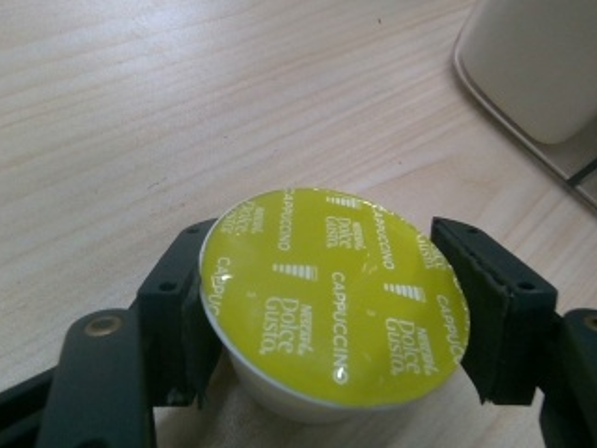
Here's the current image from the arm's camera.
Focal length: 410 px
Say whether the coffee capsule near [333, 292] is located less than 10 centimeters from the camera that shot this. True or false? True
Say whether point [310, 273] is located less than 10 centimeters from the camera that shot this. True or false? True
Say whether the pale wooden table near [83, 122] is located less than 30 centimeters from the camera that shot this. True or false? True
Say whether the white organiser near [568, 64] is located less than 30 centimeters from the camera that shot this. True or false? True
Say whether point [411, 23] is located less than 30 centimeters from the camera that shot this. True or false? True
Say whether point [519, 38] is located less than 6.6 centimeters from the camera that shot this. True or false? False
